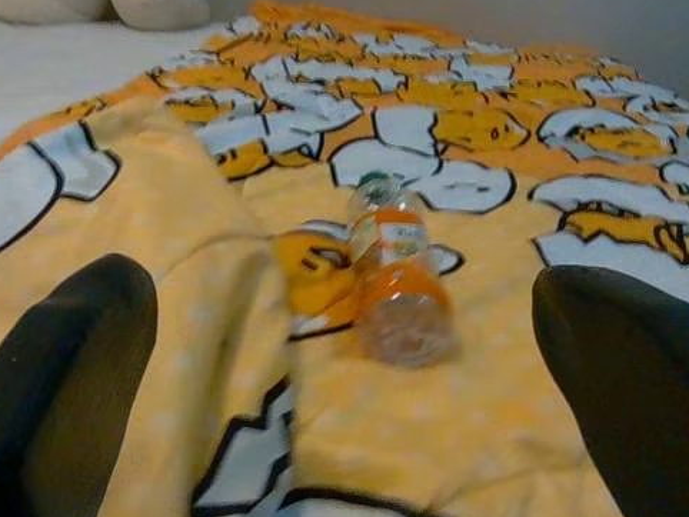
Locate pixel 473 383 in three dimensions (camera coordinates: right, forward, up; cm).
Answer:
(6.8, 31.6, -6.6)

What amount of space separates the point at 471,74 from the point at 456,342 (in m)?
0.70

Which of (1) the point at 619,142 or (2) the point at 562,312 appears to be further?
(1) the point at 619,142

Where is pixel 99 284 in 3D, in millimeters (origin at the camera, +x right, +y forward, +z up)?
(-37, 84, -4)

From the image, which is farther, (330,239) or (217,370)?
(330,239)

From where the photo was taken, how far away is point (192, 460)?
228 millimetres

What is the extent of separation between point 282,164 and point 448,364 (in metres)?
0.29

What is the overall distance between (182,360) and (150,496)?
54 mm

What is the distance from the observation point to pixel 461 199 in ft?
1.66

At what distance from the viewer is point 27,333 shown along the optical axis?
69mm

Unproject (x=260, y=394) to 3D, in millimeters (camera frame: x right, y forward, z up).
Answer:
(-39, 266, -63)

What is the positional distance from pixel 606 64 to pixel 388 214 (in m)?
0.89

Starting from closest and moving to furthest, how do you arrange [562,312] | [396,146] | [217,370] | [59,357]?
1. [59,357]
2. [562,312]
3. [217,370]
4. [396,146]

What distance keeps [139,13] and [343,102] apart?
63.5 cm

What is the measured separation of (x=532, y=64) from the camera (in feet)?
3.40

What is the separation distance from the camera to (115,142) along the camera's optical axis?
412 millimetres

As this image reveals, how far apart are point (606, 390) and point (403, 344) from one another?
236 millimetres

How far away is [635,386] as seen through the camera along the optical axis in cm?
8.0

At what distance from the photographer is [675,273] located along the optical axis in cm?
43.1

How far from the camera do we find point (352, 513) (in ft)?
0.82

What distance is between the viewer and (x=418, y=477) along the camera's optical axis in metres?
0.27

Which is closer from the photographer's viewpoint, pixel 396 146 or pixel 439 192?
pixel 439 192

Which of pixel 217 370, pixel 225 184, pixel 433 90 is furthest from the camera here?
pixel 433 90
